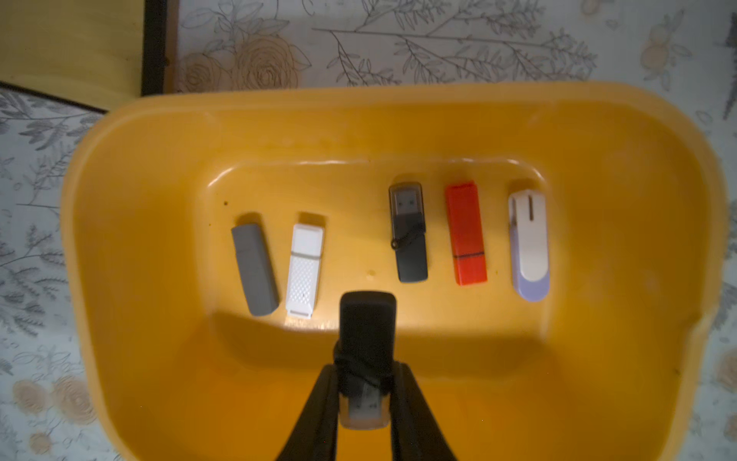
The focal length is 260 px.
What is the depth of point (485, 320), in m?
0.163
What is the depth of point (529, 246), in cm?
14.5
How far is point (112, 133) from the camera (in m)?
0.100
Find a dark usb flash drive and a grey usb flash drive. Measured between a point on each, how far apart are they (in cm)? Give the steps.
Dark usb flash drive: pixel (405, 193), depth ≈ 14.8 cm
Grey usb flash drive: pixel (252, 255), depth ≈ 16.1 cm
Gap in the image plane ≈ 10.0 cm
Depth gap = 16.1 − 14.8 = 1.3 cm
Total distance = √(gap in the image plane² + depth gap²) = √(10.0² + 1.3²) = 10.1 cm
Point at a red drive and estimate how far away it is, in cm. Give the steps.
Location: (461, 194)
Edges: (460, 184), (472, 283)
Span in pixels = √((472 − 460)² + (283 − 184)²) = 100 px
Actual span ≈ 5.5 cm
Distance from the camera = focal length × actual span ÷ span in pixels = 260 × 5.5 ÷ 100 = 14.3 cm
